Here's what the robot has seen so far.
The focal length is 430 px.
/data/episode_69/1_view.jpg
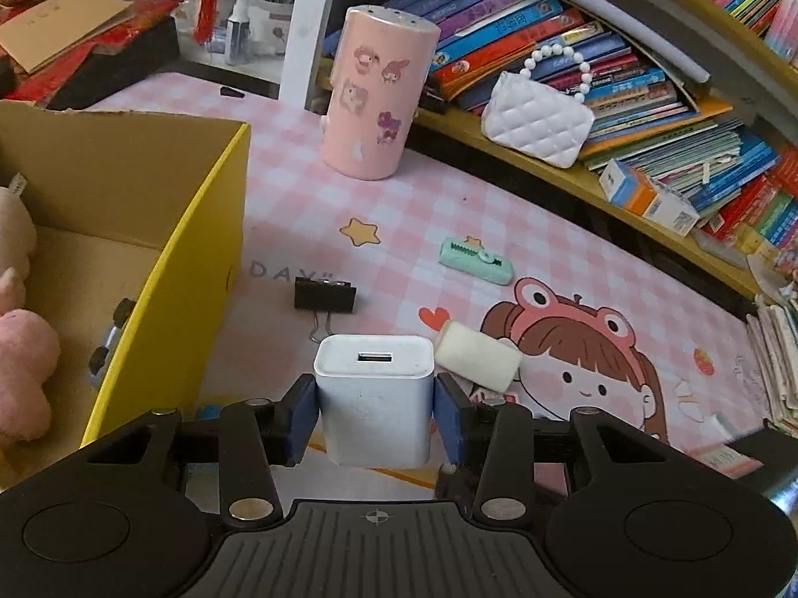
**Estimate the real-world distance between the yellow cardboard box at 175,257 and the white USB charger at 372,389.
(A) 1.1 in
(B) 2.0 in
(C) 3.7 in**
(C)

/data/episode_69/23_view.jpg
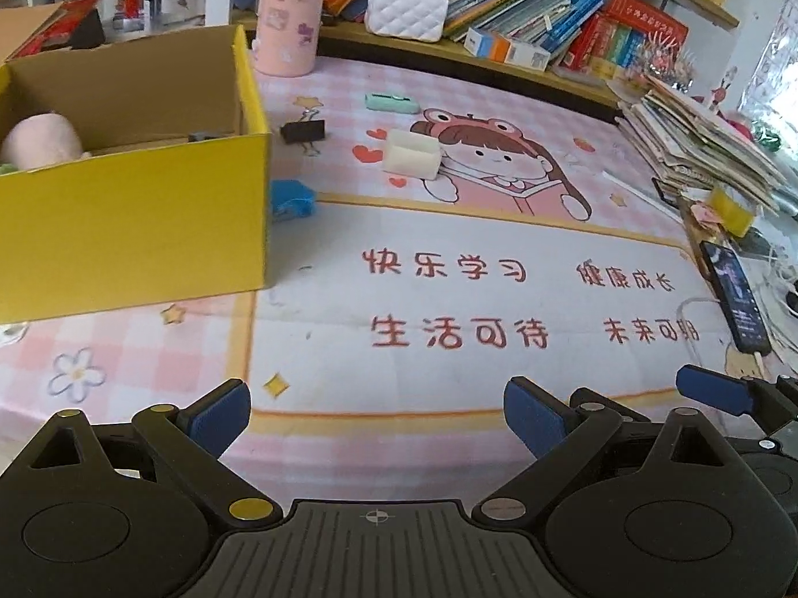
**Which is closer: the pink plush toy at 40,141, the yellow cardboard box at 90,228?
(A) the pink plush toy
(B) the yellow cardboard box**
(B)

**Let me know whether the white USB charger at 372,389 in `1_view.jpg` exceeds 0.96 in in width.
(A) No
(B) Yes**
(B)

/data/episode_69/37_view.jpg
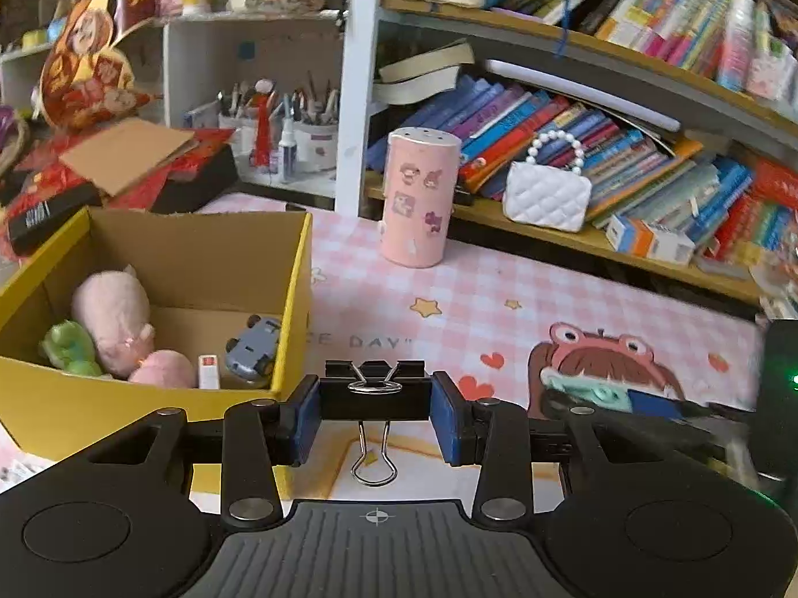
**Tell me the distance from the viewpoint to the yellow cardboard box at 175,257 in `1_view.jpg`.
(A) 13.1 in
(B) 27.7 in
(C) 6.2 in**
(C)

